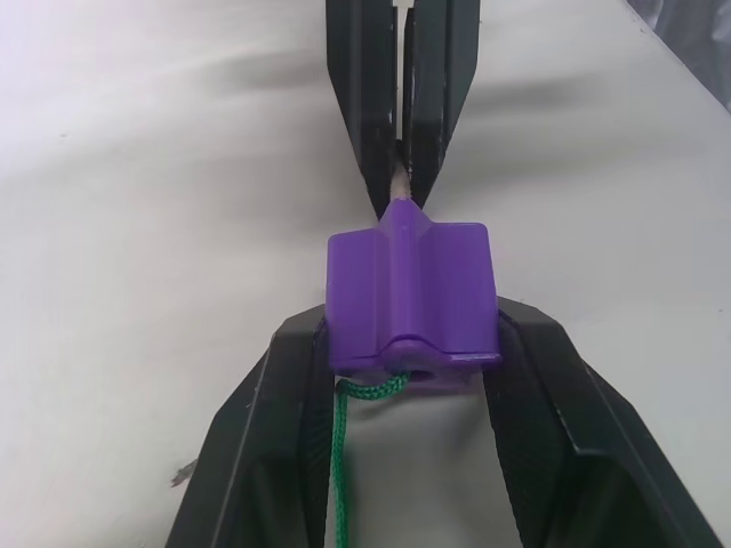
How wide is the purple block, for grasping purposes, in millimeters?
32 mm
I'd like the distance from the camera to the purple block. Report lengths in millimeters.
76 mm
